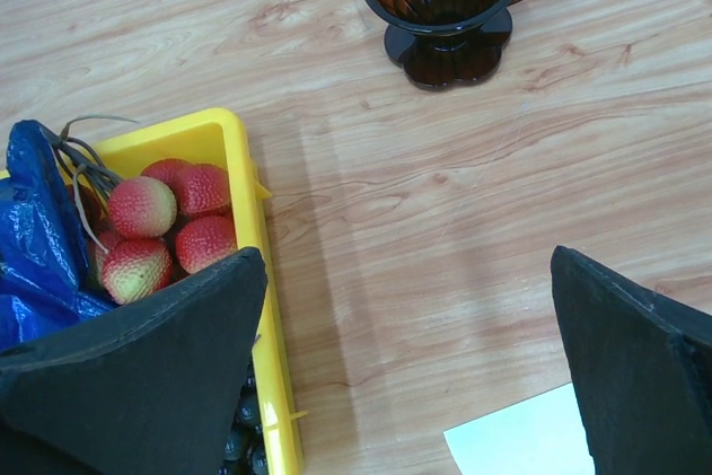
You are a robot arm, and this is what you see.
> how far do the fingers have to go forward to get to the blue chip bag near column 12, row 260
68 millimetres.
> is the gripper right of the blue chip bag near column 12, row 260
Answer yes or no.
Yes.
